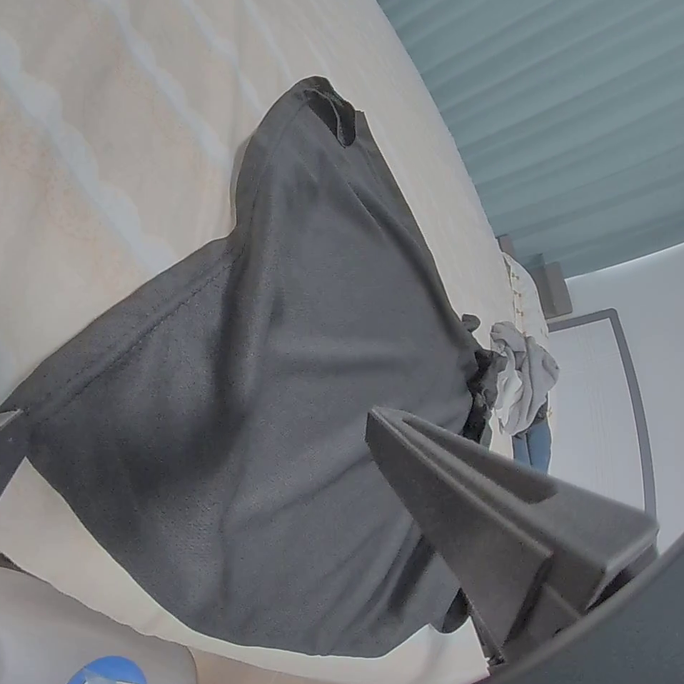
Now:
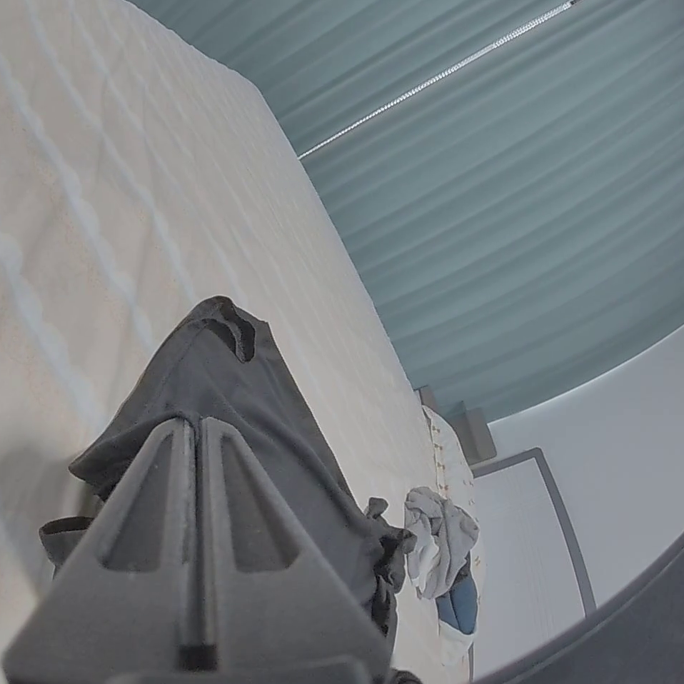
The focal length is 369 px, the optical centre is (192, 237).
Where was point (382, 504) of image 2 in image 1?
[475, 321]
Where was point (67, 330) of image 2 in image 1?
[182, 76]
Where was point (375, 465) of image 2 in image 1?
[466, 287]
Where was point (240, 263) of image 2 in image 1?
[329, 58]
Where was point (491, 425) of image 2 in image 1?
[568, 280]
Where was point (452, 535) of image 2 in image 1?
[534, 371]
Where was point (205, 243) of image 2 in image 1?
[294, 32]
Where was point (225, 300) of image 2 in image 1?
[323, 81]
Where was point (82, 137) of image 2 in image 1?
out of view
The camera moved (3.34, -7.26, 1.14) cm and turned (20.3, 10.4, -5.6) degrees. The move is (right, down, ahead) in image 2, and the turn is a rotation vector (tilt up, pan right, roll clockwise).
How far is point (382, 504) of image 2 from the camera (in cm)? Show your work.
Match in image 1: (475, 321)
Lens distortion: too large to triangulate
Depth by eye ≈ 44.0 cm
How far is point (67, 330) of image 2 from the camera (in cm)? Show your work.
Match in image 1: (182, 76)
Lens distortion: too large to triangulate
Depth by eye ≈ 20.2 cm
